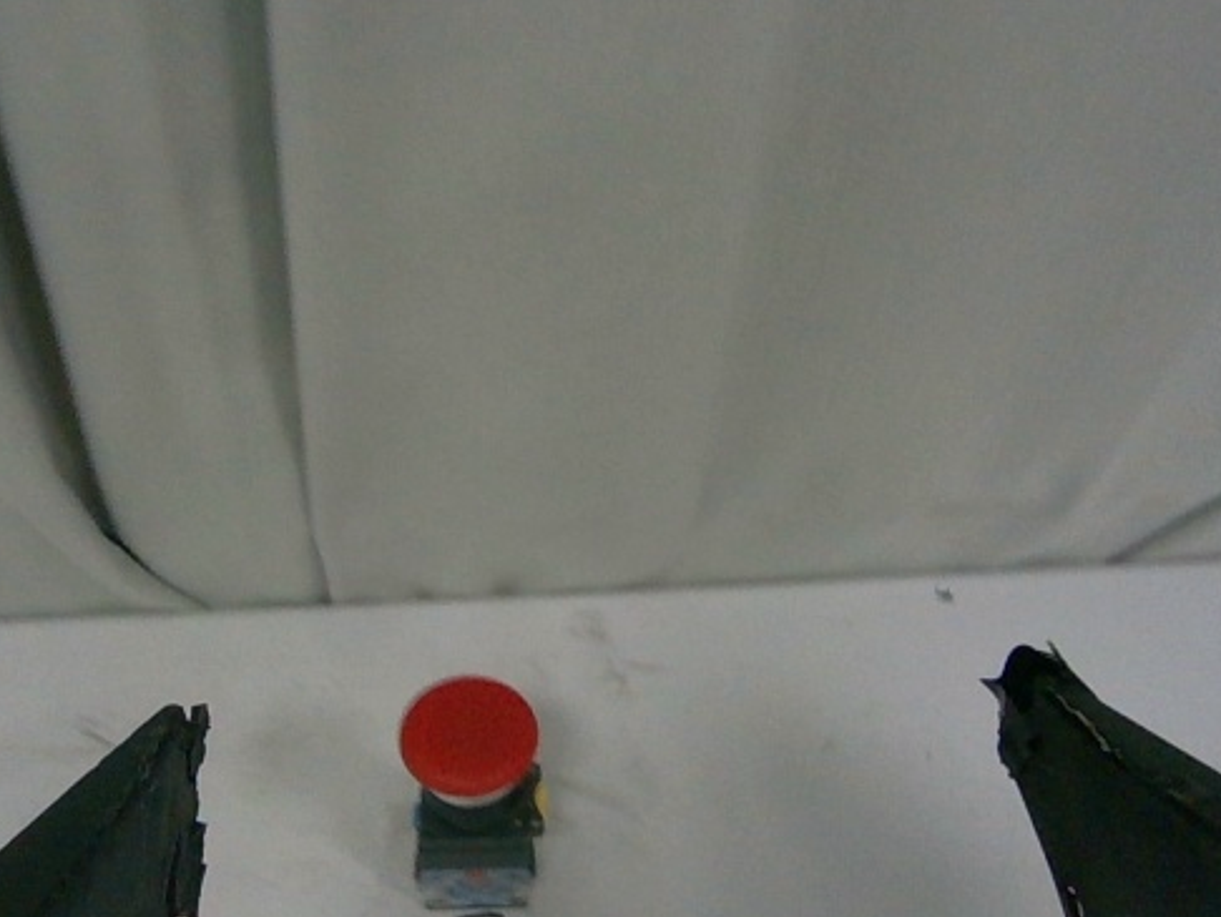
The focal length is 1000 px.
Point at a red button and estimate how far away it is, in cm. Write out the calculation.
Position in the image: (471, 790)
Endpoints: (400, 741), (538, 741)
Span in the image = 538 − 400 = 138 px
Real span ≈ 3.7 cm
Distance = focal length × real span / span in the image = 1000 × 3.7 / 138 = 26.8 cm
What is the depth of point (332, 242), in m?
0.261
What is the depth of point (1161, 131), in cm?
25.8
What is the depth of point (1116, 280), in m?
0.292
